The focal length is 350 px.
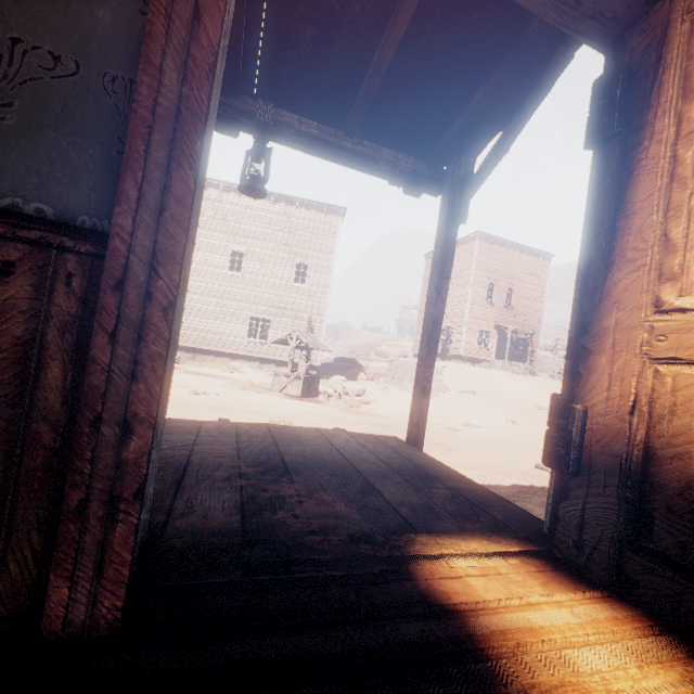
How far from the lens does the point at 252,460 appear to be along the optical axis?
77.9 inches

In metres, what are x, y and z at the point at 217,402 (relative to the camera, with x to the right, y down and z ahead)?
(-3.16, 1.36, 8.46)

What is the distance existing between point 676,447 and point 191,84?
165 cm

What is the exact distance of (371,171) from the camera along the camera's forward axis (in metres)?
3.24

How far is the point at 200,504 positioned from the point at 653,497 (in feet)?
5.22

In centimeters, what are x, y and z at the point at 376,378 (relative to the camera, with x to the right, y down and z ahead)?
(222, 239, 2588)

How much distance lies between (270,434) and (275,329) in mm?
19600

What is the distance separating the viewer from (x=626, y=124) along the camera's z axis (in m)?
1.38

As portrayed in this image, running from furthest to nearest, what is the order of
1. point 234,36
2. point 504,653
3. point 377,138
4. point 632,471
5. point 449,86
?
point 377,138 > point 449,86 > point 234,36 > point 632,471 > point 504,653

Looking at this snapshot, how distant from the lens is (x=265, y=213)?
21.7 m

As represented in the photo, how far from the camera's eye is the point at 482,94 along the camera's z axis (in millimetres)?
2613

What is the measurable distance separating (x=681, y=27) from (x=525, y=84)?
139cm

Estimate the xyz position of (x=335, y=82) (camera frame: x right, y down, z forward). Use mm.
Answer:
(-91, -2116, 2781)

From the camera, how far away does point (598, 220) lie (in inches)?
56.4

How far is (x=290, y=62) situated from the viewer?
2652 mm

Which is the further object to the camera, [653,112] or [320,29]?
[320,29]

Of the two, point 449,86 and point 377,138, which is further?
point 377,138

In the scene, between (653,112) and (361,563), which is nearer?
(361,563)

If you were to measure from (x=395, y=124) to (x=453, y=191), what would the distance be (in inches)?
31.4

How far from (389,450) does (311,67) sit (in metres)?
3.03

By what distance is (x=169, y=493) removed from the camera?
1.43m

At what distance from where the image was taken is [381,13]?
2.30 m

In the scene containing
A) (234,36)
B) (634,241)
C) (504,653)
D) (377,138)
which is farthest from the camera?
(377,138)
